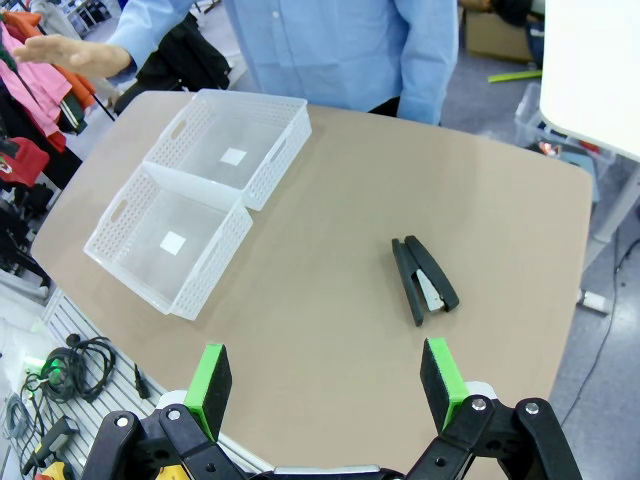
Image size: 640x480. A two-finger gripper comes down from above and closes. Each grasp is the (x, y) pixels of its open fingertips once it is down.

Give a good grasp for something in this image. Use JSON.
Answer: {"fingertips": [[396, 288], [449, 271]]}

